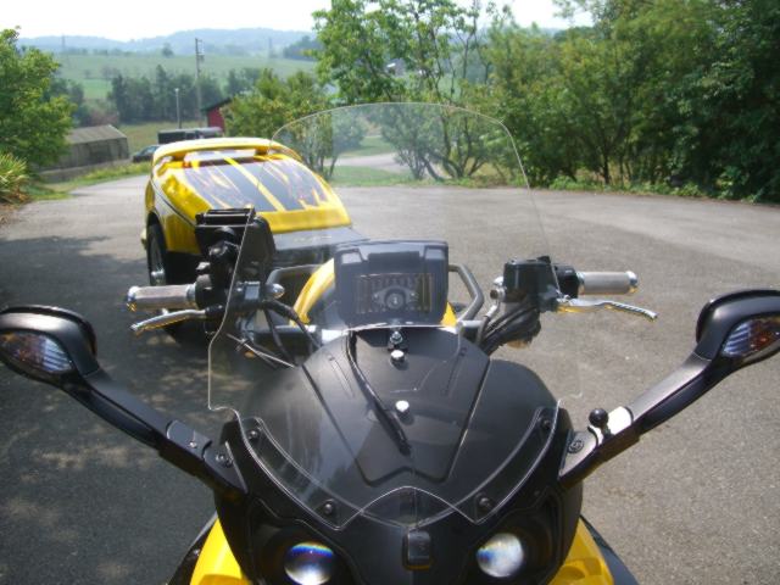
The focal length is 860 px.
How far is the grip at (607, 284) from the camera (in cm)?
141.5
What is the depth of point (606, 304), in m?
1.351
